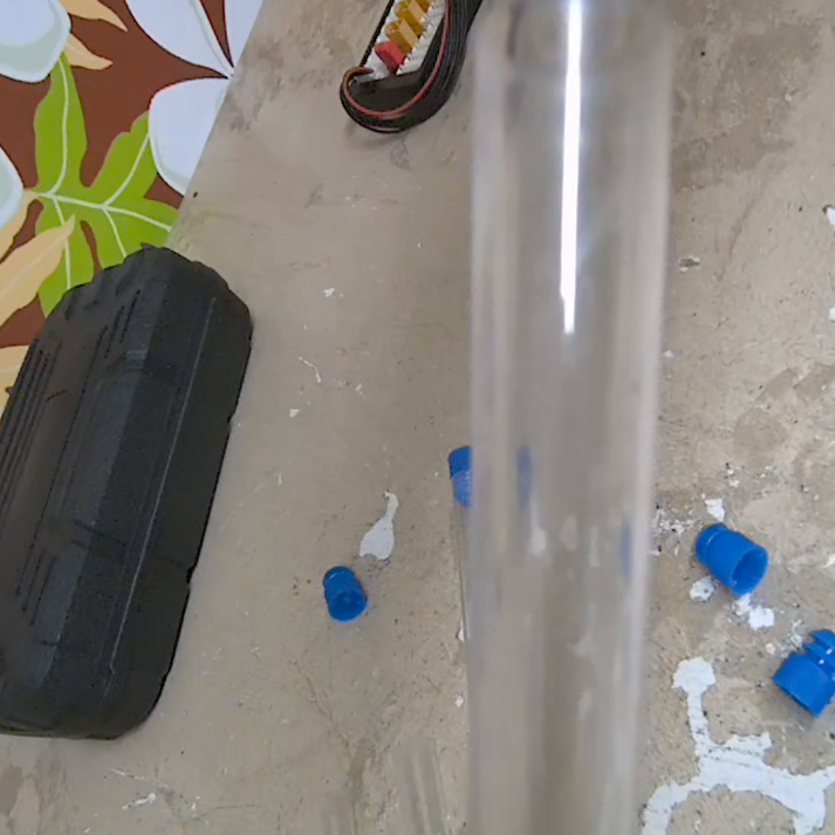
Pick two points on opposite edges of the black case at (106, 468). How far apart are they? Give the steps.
Actual size ≈ 24.1 cm
Edge pixels: (20, 733), (177, 253)
Size in pixels = sqrt((177 - 20)^2 + (733 - 253)^2) = 505 px
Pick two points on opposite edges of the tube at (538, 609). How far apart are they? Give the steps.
Actual size ≈ 1.3 cm
Edge pixels: (469, 609), (644, 611)
Size in pixels = sqrt((644 - 469)^2 + (611 - 609)^2) = 175 px
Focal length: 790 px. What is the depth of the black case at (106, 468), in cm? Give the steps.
Depth = focal length * actual size / size in pixels = 790 * 24.1 / 505 = 37.7 cm
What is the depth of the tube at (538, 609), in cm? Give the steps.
Depth = focal length * actual size / size in pixels = 790 * 1.3 / 175 = 5.9 cm
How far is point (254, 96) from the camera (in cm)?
60.2
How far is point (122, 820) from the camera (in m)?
0.384
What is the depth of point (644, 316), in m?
0.058
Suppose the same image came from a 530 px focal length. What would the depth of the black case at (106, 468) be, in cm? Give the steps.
Depth = focal length * actual size / size in pixels = 530 * 24.1 / 505 = 25.3 cm
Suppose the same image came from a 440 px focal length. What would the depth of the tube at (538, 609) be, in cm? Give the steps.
Depth = focal length * actual size / size in pixels = 440 * 1.3 / 175 = 3.3 cm
